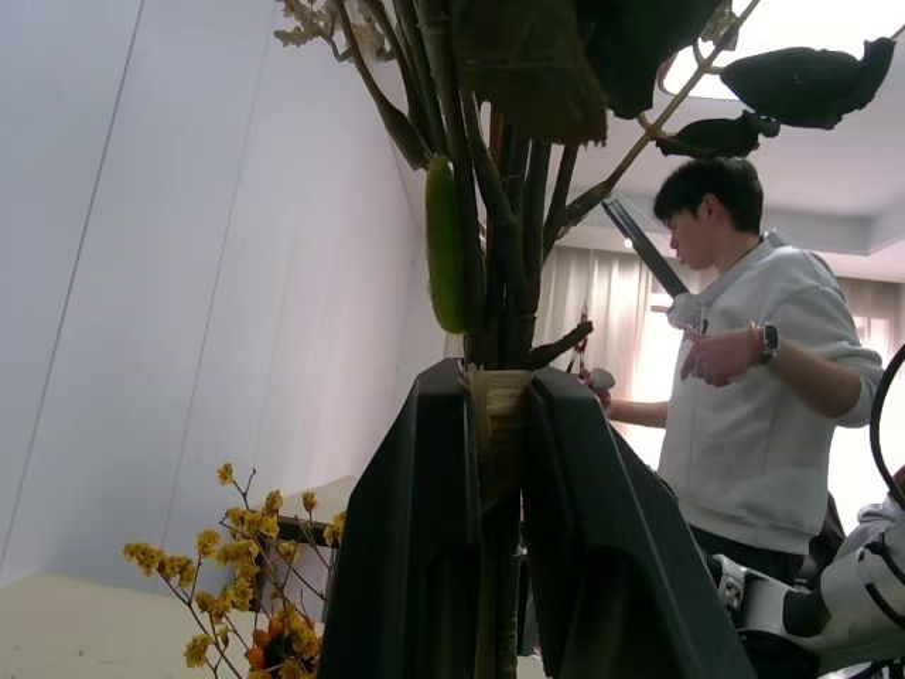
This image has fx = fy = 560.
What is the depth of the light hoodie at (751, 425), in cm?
107.8
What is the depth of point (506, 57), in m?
0.082
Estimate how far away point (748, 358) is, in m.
0.927
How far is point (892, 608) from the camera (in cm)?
31.8
